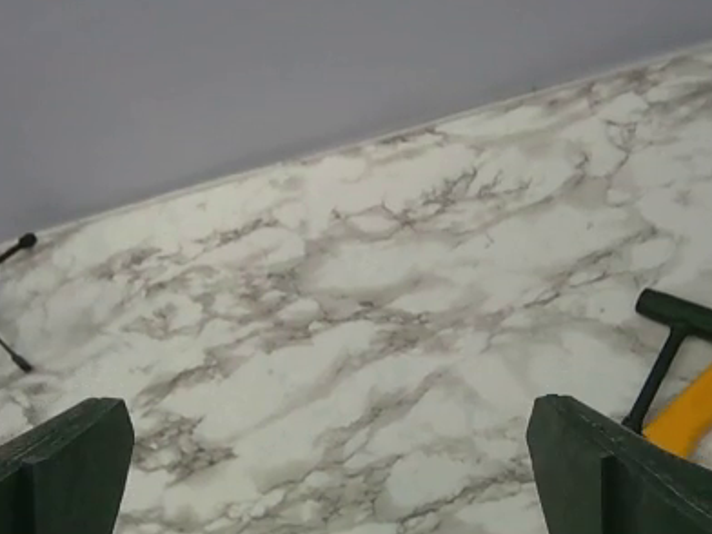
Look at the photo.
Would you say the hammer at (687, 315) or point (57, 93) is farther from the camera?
Point (57, 93) is further away.
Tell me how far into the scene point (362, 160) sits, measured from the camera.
Roughly 76.0cm.
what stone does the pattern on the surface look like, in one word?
marble
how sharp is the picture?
it's a bit soft and slightly blurry.
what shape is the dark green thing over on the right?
like a letter t
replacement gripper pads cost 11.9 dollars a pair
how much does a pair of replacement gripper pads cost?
a pair costs 11.9 dollars.
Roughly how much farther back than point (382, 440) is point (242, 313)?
My estimate is 12.7cm.
